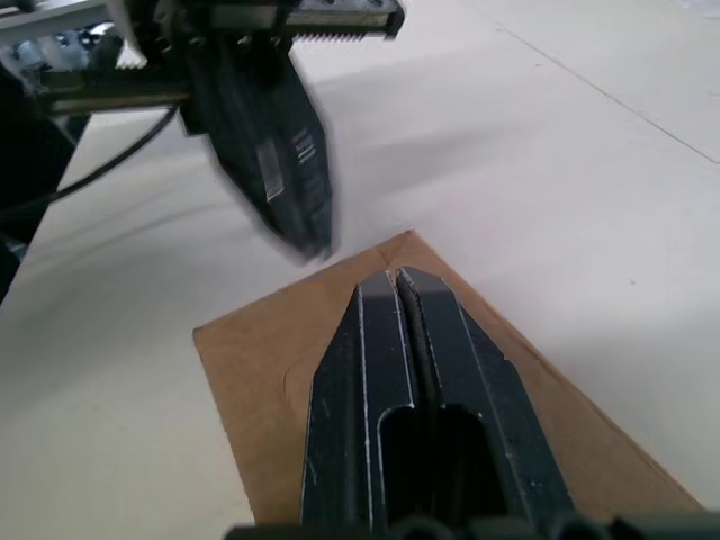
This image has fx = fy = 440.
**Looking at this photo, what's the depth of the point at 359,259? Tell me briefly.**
About 13.2 centimetres.

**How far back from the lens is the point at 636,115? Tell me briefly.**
Roughly 26.1 centimetres.

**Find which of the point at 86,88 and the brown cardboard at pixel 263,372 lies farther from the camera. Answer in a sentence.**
The point at 86,88 is the farther one.

